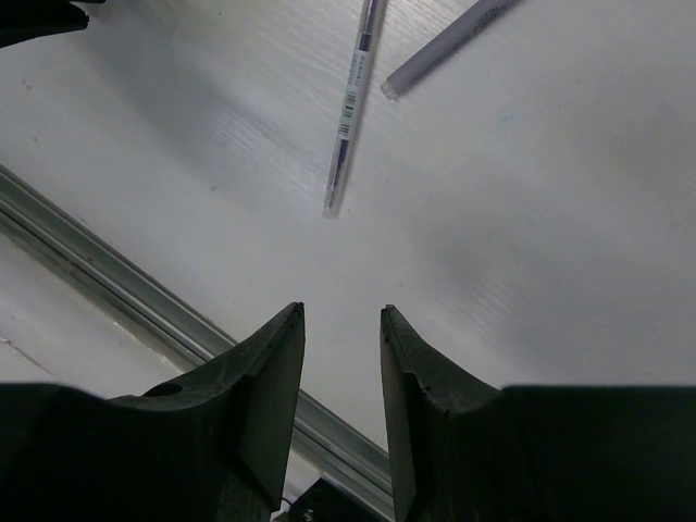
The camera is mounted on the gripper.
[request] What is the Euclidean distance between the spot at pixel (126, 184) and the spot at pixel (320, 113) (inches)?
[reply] around 6.7 inches
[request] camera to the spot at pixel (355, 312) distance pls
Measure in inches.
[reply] around 12.0 inches
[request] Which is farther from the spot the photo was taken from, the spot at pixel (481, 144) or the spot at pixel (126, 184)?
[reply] the spot at pixel (126, 184)
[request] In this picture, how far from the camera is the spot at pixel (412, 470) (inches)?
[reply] around 2.7 inches
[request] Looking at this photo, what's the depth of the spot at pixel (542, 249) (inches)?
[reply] around 9.7 inches
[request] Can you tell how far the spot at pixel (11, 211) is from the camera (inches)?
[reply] around 14.8 inches
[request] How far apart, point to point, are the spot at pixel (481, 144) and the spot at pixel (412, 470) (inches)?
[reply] around 7.8 inches
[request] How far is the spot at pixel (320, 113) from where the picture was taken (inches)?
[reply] around 10.0 inches
